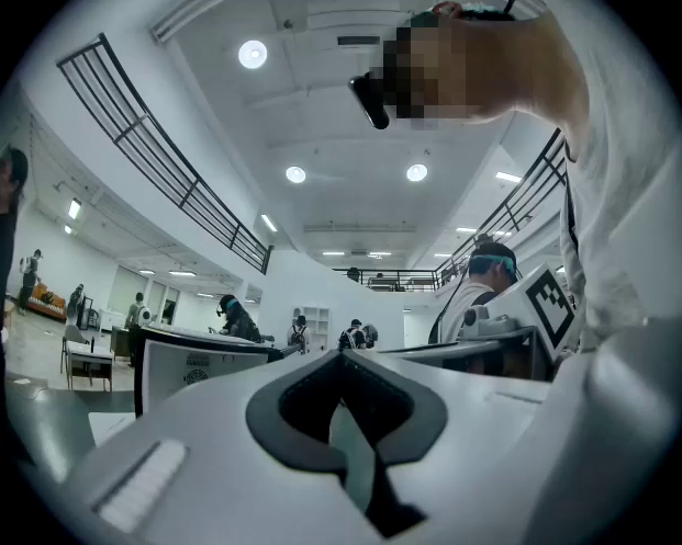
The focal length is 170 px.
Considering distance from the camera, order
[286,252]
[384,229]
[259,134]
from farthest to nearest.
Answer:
[384,229], [286,252], [259,134]

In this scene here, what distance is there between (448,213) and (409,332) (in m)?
4.516

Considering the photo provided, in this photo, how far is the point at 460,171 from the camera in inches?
146.02

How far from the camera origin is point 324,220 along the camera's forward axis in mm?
6398

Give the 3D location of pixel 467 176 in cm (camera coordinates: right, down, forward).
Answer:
(367.9, -279.6, 373.0)

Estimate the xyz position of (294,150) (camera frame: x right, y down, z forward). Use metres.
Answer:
(-1.262, -3.348, 3.853)

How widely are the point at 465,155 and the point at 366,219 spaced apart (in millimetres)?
3905

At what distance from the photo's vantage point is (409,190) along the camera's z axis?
15.635 ft

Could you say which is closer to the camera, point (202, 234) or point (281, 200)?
point (202, 234)

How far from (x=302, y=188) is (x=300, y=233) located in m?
2.363

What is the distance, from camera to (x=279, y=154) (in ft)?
12.776

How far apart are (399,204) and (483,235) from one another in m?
2.872

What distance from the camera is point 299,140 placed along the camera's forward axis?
3.601 meters

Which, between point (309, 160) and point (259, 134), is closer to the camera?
point (259, 134)

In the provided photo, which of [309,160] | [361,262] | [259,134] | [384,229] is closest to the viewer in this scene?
[259,134]

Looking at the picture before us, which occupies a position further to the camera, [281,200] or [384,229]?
[384,229]

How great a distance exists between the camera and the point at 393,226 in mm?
6368

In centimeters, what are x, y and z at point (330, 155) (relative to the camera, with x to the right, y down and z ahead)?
(-29.7, -323.3, 398.6)

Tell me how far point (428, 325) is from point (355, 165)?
597.5cm

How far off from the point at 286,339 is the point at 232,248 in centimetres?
261.5

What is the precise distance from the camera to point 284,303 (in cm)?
437.2

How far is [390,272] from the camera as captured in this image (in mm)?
6476

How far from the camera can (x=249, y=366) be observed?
54.9 cm
